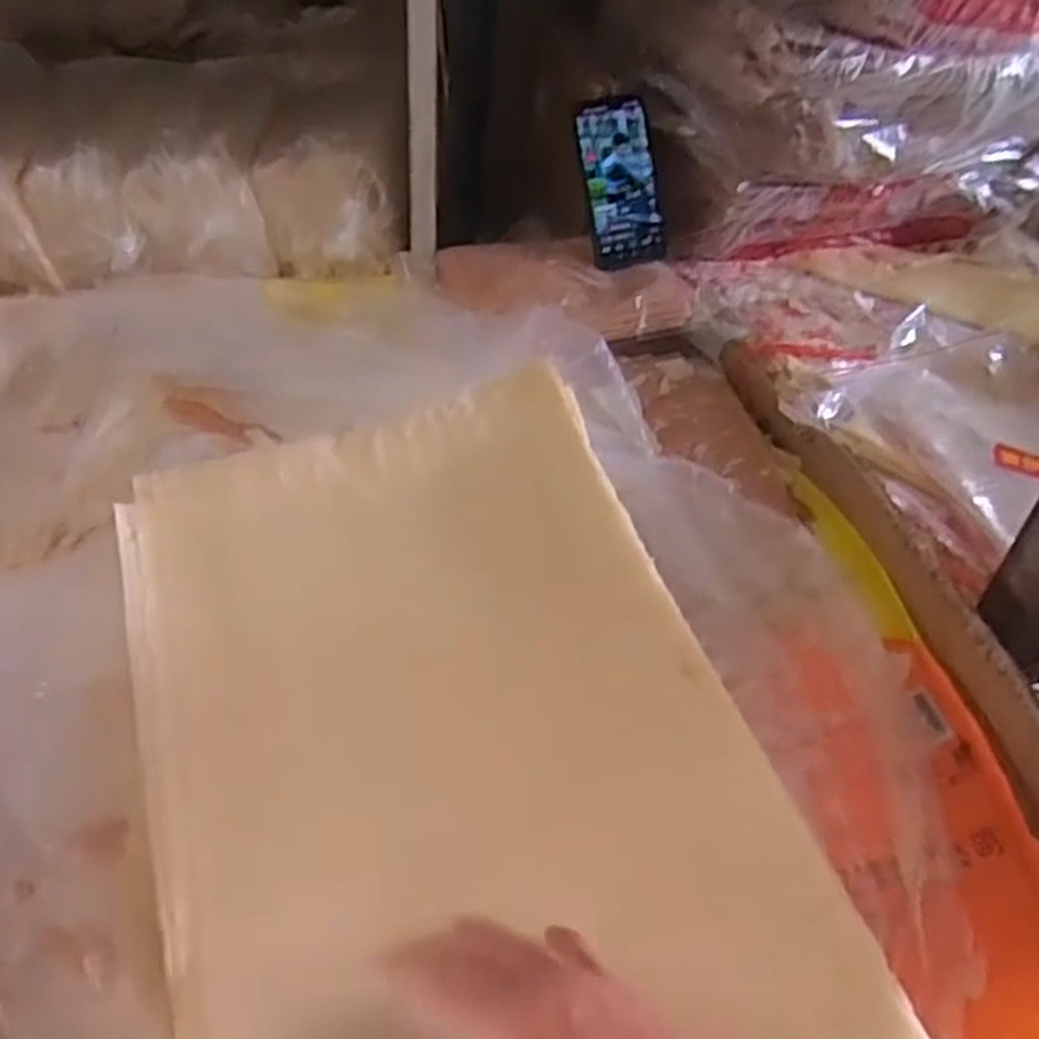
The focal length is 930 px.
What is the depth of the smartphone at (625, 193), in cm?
90.5
